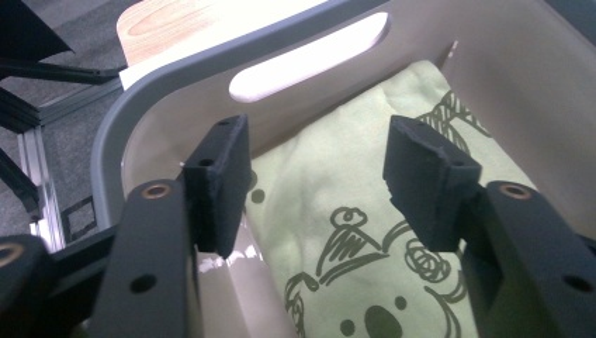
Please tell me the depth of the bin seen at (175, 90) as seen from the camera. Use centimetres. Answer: Roughly 13.0 centimetres from the viewpoint.
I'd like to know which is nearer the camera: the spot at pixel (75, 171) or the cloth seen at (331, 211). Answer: The cloth seen at (331, 211) is closer to the camera.
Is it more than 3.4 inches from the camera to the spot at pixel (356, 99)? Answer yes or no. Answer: yes
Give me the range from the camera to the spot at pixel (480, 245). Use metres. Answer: 0.075 metres, roughly.
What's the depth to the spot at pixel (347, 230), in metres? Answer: Approximately 0.135 metres.
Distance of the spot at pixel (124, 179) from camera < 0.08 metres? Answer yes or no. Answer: no
